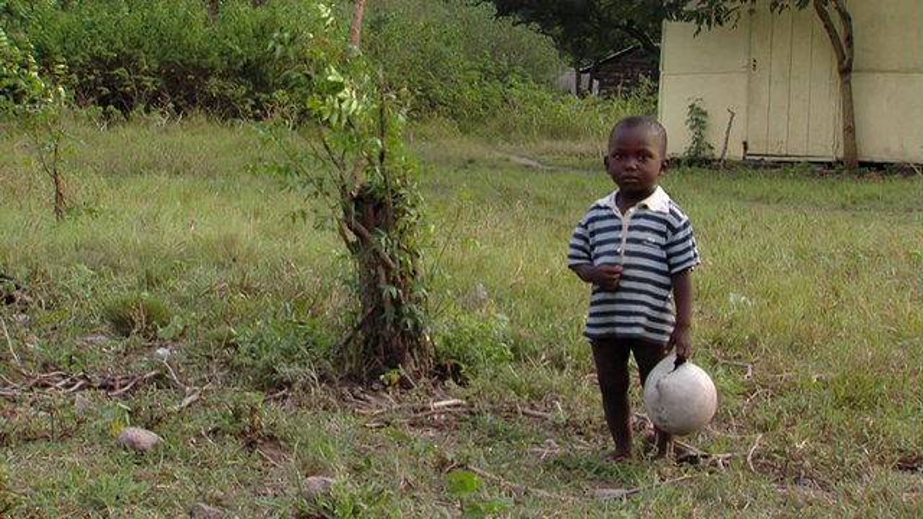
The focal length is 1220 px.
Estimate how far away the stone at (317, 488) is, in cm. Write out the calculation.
Edges: (300, 485), (333, 485)
True size ≈ 9.2 cm
Size in the image = 333 - 300 = 33 px
Depth = focal length × true size / size in the image = 1220 × 9.2 / 33 = 340.1 cm
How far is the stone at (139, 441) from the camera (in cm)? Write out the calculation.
Edges: (118, 431), (160, 446)
True size ≈ 14.6 cm
Size in the image = √((160 - 118)² + (446 - 431)²) = 45 px
Depth = focal length × true size / size in the image = 1220 × 14.6 / 45 = 395.8 cm
